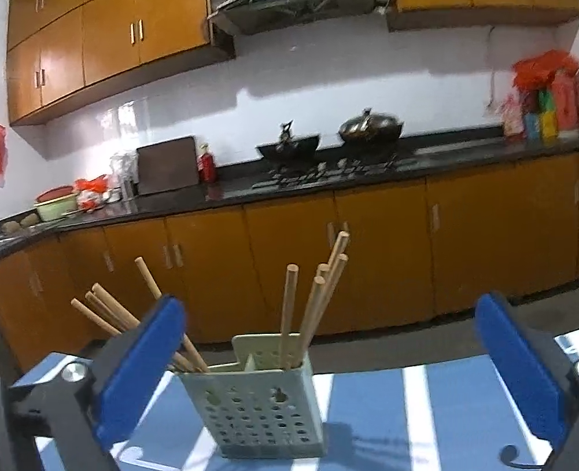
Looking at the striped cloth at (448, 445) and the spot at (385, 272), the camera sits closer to the striped cloth at (448, 445).
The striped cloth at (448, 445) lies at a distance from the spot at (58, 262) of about 2.00 meters.
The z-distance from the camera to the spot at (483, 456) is 0.28 meters.
